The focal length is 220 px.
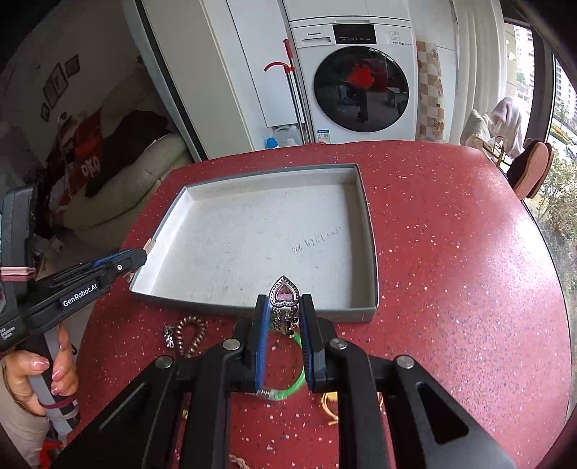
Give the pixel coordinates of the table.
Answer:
[451,253]

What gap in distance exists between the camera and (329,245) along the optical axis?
251 millimetres

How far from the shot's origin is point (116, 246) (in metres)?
1.10

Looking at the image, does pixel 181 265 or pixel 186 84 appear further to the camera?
pixel 186 84

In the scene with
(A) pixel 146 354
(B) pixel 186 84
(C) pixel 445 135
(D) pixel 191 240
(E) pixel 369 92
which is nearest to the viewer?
(A) pixel 146 354

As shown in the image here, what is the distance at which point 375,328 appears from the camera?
0.608ft

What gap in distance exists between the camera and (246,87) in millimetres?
890

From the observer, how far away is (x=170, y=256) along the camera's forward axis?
0.30 meters

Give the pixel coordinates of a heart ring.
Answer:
(285,294)

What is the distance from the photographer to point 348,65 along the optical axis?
766mm

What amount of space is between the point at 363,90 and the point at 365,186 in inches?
36.65

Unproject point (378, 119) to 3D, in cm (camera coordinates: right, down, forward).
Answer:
(51.3, -68.1, 96.7)

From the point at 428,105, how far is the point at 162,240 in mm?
1360

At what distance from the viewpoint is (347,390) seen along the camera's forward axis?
4.9cm

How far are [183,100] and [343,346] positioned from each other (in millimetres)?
1107

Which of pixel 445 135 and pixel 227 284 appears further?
pixel 445 135

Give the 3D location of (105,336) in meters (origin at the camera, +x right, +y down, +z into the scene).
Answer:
(-0.278, 0.142, 0.244)

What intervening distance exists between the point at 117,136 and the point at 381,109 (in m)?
1.48

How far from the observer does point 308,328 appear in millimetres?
85

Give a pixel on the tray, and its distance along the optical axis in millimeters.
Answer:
(368, 231), 225 millimeters
